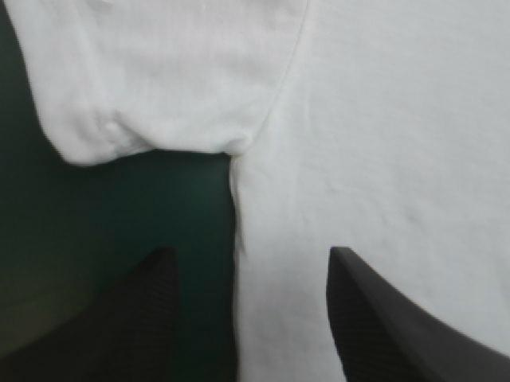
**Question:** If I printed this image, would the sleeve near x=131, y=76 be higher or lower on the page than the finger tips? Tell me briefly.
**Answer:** In the image, the sleeve near x=131, y=76 appears higher than the finger tips.

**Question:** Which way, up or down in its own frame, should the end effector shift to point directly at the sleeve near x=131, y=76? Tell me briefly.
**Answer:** It's up in the gripper's frame.

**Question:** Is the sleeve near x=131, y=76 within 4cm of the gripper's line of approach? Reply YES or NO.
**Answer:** NO.

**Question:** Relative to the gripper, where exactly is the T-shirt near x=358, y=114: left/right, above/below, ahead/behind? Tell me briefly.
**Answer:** That's 3.9cm to the right, 3.9cm up and 4.6cm forward.

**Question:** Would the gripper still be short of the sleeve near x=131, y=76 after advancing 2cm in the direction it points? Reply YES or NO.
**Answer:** YES.

